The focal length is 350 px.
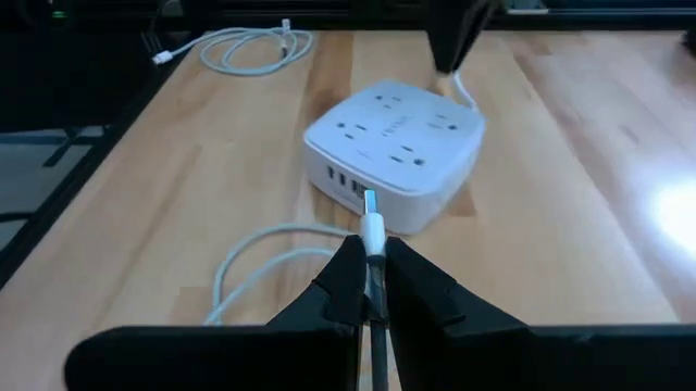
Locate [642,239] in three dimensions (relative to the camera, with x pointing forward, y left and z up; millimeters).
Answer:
(224, -190, -30)

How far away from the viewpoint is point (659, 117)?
31.4 centimetres

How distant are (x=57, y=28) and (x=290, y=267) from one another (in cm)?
52.5

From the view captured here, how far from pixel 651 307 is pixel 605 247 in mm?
41

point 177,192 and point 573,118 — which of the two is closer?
point 177,192

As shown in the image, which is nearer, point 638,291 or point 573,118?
point 638,291

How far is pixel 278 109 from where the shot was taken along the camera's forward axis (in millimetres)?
338

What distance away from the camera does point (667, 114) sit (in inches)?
12.52

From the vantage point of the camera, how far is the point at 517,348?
3.7 cm

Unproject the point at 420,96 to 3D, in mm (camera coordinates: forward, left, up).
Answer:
(272, -57, 74)

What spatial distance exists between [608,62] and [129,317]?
503 mm

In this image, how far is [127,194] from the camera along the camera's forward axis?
0.261 meters

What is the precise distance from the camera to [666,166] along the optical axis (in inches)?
10.65

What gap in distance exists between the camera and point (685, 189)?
25.4cm

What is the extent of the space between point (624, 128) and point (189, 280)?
36.7cm

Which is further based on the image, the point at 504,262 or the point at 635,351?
the point at 504,262

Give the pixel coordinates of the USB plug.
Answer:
(371, 221)

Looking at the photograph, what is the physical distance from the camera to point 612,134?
300mm
